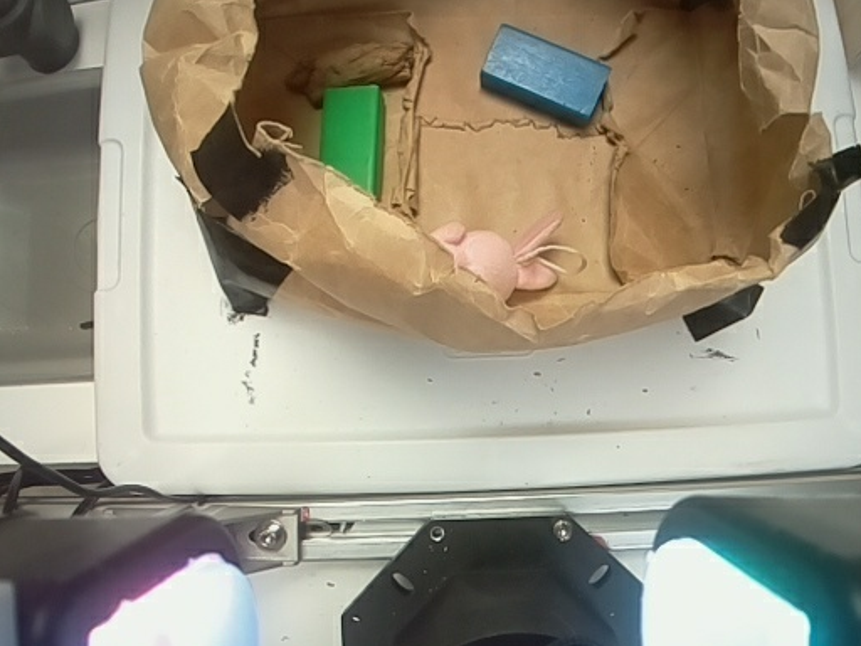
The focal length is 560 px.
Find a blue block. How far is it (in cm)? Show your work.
Pixel: (545, 71)
Edge pixels: (486, 54), (600, 100)
Apparent span = √((600 - 486)² + (100 - 54)²) = 123 px
Physical span ≈ 6.3 cm
Distance = focal length × physical span / apparent span = 560 × 6.3 / 123 = 28.7 cm
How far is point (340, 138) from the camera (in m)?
0.28
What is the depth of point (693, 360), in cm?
28.7
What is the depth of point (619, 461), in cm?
28.4
